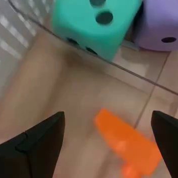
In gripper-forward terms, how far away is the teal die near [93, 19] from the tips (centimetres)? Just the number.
7
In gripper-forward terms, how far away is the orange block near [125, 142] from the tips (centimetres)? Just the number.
7
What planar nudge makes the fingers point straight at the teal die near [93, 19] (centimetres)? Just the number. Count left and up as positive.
[1, 6]
